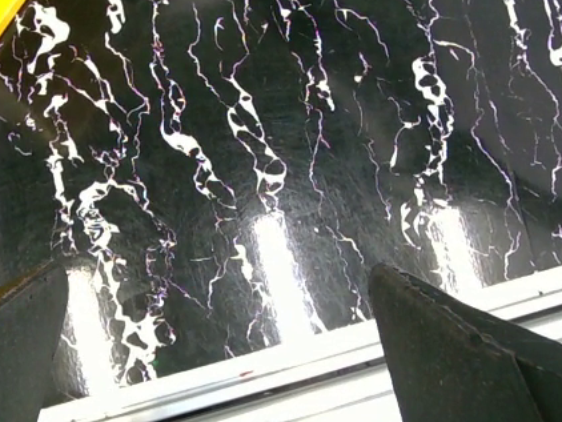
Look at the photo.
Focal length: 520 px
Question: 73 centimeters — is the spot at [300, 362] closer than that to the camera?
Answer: Yep

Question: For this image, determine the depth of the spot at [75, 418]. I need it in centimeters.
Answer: Approximately 37.8 centimeters

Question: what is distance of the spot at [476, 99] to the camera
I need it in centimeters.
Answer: Approximately 46.5 centimeters

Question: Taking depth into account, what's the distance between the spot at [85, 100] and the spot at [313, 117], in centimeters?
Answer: Approximately 18.5 centimeters

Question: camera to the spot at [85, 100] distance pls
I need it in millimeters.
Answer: Approximately 398 millimeters

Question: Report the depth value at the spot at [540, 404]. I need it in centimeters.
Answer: Approximately 7.5 centimeters

